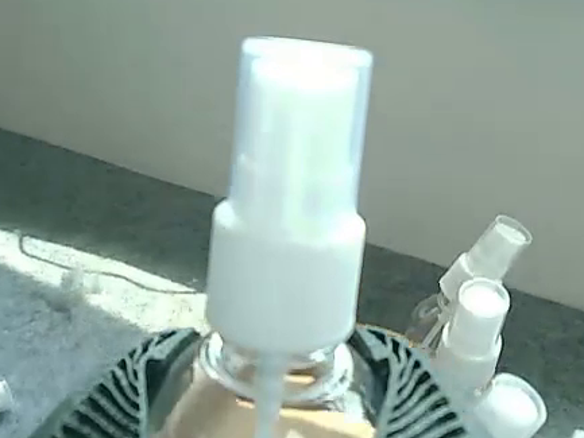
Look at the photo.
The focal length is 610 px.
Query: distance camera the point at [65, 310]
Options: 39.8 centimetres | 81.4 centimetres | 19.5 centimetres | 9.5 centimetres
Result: 39.8 centimetres
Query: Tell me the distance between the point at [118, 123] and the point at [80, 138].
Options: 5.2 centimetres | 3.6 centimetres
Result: 5.2 centimetres
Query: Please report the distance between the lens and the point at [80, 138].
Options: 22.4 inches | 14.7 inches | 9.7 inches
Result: 22.4 inches
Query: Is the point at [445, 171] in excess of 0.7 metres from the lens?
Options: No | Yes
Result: No
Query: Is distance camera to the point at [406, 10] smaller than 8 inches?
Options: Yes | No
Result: No
